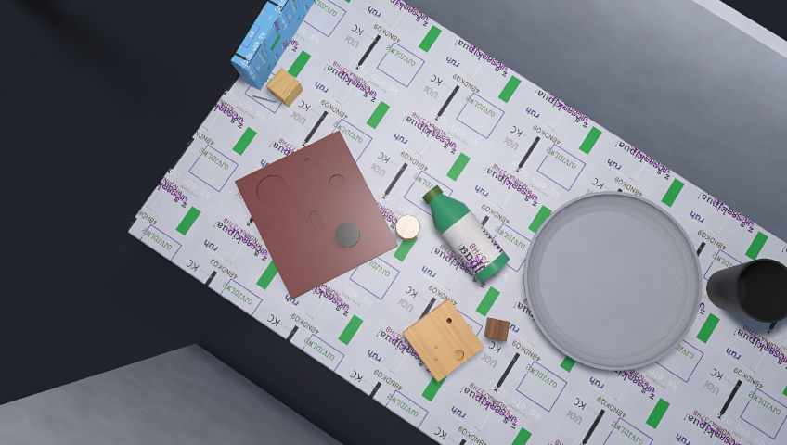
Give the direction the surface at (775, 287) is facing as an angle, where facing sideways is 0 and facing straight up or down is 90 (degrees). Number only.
9
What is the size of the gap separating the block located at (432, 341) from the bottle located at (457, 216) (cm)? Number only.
5.0
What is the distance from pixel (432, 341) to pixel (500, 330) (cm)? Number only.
10.2
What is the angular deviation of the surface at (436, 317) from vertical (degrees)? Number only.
89
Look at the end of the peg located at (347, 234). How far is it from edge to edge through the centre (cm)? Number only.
3.8
